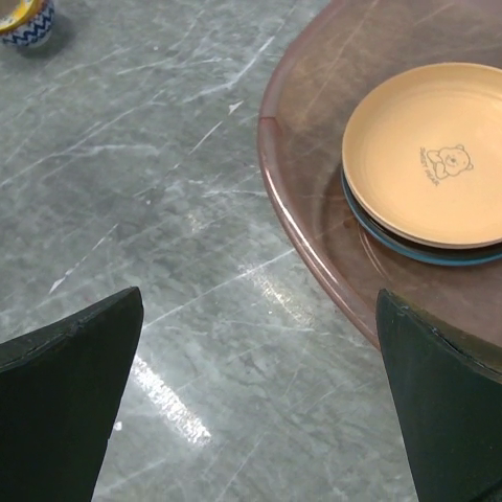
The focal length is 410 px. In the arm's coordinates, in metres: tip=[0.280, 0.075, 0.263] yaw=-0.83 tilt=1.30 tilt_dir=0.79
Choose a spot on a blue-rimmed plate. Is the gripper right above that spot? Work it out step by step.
Blue-rimmed plate: at (441, 254)
Where the gripper would land: (316, 381)
Error right in the image: about 0.119 m
Error up in the image: about 0.101 m
Image right, in the arm's axes = (cos(yaw), sin(yaw)) = (cos(-0.83), sin(-0.83)) = (0.675, -0.738)
Image up, in the arm's axes = (-sin(yaw), cos(yaw)) = (0.738, 0.675)
Move = error right * image right + error up * image up = 0.119 * (0.675, -0.738) + 0.101 * (0.738, 0.675) = (0.155, -0.020) m
New position = tip + move = (0.280, 0.075) + (0.155, -0.020) = (0.435, 0.055) m
Distance to move = sqrt(0.155^2 + (-0.020)^2) = 0.156 m
Lined up (within 0.02 m)? 0.156 >= 0.02, so no
